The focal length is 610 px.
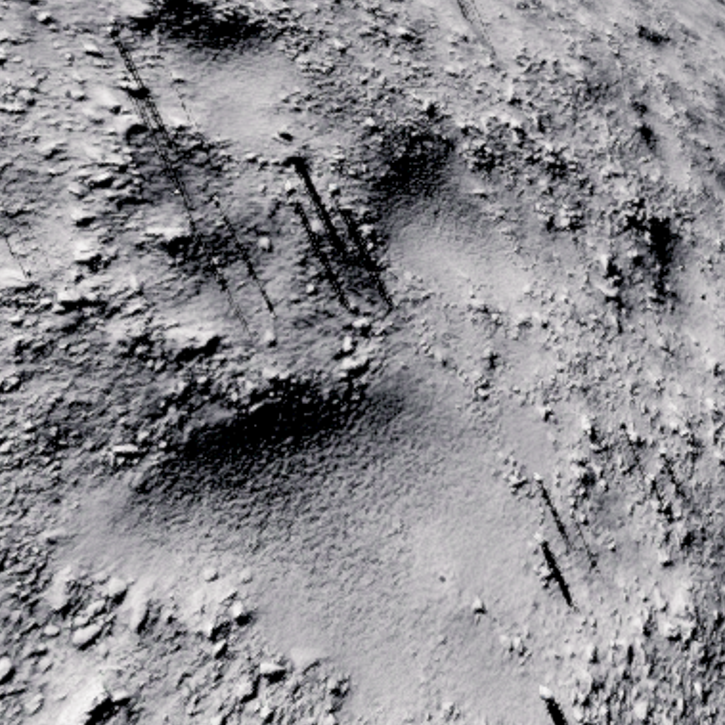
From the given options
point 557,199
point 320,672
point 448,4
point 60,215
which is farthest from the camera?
point 448,4

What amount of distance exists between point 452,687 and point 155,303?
159 cm

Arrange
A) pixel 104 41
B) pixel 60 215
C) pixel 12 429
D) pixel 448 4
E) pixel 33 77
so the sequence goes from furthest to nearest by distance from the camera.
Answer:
pixel 448 4 → pixel 104 41 → pixel 33 77 → pixel 60 215 → pixel 12 429

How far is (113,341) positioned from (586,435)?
7.01ft

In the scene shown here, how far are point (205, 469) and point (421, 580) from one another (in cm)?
83

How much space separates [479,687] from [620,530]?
43.6 inches

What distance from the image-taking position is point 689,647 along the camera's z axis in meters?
2.60

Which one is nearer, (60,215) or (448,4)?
(60,215)

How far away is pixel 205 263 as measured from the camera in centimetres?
222

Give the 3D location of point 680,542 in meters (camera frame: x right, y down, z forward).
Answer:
(1.50, 0.86, 2.91)

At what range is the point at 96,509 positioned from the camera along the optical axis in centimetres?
164

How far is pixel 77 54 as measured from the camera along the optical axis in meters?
2.33

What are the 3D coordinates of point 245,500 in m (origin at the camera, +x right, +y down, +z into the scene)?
(-0.36, 0.43, 1.87)

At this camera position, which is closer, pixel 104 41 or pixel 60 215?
pixel 60 215

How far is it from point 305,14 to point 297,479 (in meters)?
2.53

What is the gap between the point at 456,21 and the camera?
4.20m

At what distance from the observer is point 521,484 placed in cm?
253

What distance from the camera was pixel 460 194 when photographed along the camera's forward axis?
3.31 meters

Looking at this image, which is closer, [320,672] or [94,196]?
[320,672]

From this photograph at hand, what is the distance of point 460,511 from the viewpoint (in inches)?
90.3

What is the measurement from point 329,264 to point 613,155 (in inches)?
121

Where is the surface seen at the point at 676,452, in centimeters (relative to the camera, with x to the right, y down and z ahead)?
(165, 48, 325)

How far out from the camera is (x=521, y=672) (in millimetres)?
2102
